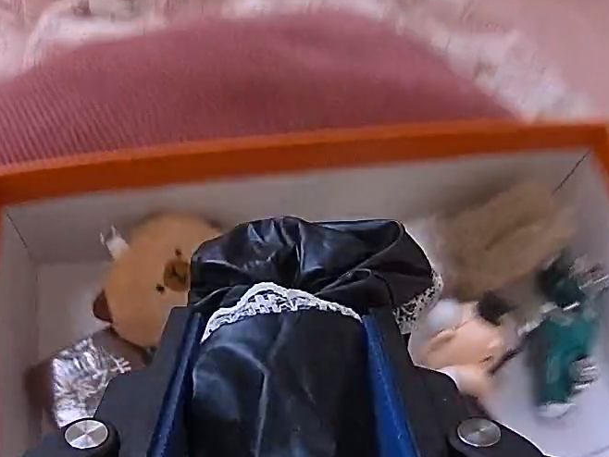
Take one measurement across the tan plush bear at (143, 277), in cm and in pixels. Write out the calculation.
Real size ≈ 4.5 cm
Endpoints: (116, 333), (177, 213)
Apparent size = sqrt((177 - 116)^2 + (333 - 213)^2) = 135 px
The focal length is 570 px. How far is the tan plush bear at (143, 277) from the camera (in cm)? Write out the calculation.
Depth = focal length * real size / apparent size = 570 * 4.5 / 135 = 19.0 cm
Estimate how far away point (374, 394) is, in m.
0.093
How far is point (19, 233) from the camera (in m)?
0.187
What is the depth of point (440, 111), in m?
0.289
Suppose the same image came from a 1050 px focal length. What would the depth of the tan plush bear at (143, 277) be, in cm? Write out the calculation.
Depth = focal length * real size / apparent size = 1050 * 4.5 / 135 = 35.0 cm
